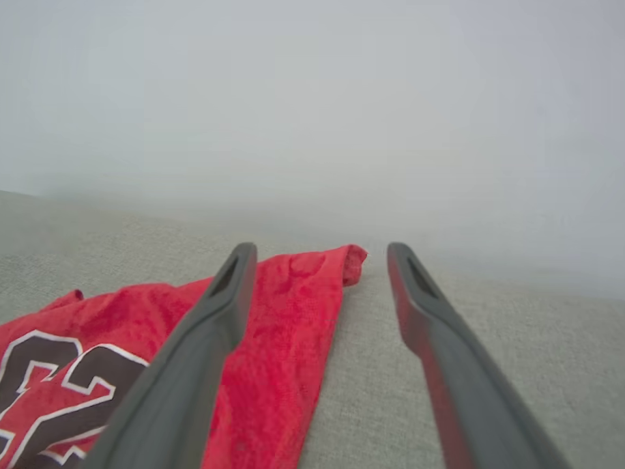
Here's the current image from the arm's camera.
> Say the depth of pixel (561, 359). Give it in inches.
9.0 in from the camera.
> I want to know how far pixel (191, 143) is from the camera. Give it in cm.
Approximately 49.9 cm.
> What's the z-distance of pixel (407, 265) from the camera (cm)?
Somewhere near 9.6 cm.
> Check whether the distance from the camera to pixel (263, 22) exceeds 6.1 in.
yes
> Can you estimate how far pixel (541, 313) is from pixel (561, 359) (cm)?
Roughly 4.7 cm.
